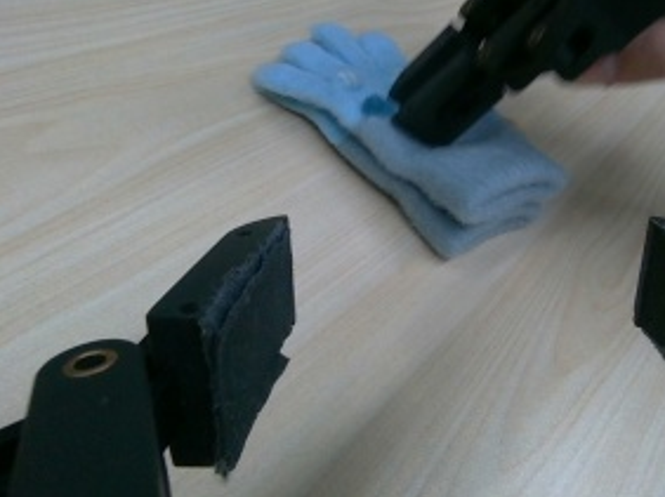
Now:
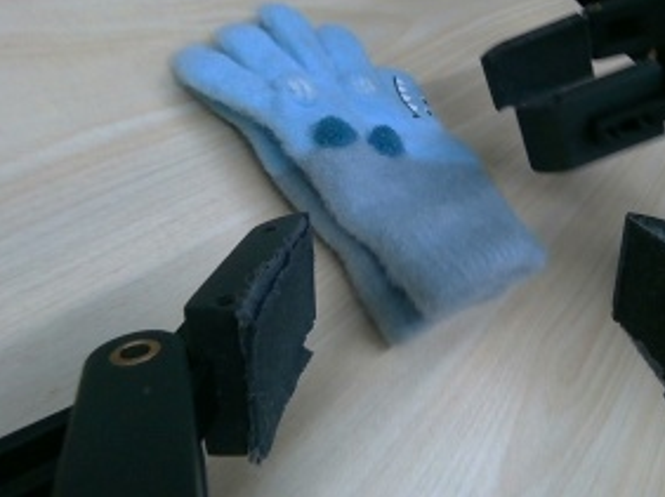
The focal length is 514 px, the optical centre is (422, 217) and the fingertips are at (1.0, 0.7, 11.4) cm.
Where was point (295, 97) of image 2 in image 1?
[345, 84]
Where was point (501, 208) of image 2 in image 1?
[518, 141]
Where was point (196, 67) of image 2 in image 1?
[270, 75]
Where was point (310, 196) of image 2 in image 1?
[364, 154]
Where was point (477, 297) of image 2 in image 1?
[509, 211]
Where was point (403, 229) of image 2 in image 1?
[436, 162]
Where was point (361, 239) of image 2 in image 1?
[406, 177]
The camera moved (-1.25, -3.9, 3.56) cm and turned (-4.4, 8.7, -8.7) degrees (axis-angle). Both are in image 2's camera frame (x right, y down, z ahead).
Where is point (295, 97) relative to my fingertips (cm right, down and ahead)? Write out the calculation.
Same point in image 1: (345, 84)
Lens distortion: small
Corrected for the turn = (345, 84) rotated by (4.4, -8.7, 8.7) degrees = (286, 19)
Disparity in y = 19 - 97 = -78 px
Pixels from centre = 19 - 217 = -198 px
Depth = (focal length * move down - pixels from centre * move ahead) / disparity = (514 * (-3.9) - (-198) * 3.56) / (-78) = (-2004.6 - (-704.88)) / (-78) = -1299.72 / (-78) = 16.7 cm
Right of the camera = (x - centre x) * depth / focal length = (295 - 422) * 16.7 / 514 = -4.1 cm
Down from the camera = (y - centre y) * depth / focal length = (97 - 217) * 16.7 / 514 = -3.9 cm
From the fingertips = (right, down, depth) - fingertips = (-4.1, -3.9, 16.7) - (1.0, 0.7, 11.4) = (-5.1, -4.6, 5.3) cm
Would closing now pinch that exact spot? no
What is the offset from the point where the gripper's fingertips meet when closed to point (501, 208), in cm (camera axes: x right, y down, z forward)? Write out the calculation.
Same point in image 1: (518, 141)
Lens distortion: small
Corrected for the turn = (518, 141) rotated by (4.4, -8.7, 8.7) degrees = (453, 112)
Disparity in y = 112 - 208 = -96 px
Pixels from centre = 112 - 217 = -105 px
Depth = (focal length * move down - pixels from centre * move ahead) / disparity = (514 * (-3.9) - (-105) * 3.56) / (-96) = (-2004.6 - (-373.8)) / (-96) = -1630.8 / (-96) = 17.0 cm
Right of the camera = (x - centre x) * depth / focal length = (501 - 422) * 17.0 / 514 = 2.6 cm
Down from the camera = (y - centre y) * depth / focal length = (208 - 217) * 17.0 / 514 = -0.3 cm
From the fingertips = (right, down, depth) - fingertips = (2.6, -0.3, 17.0) - (1.0, 0.7, 11.4) = (1.6, -1.0, 5.6) cm
Would closing now pinch that exact spot? no
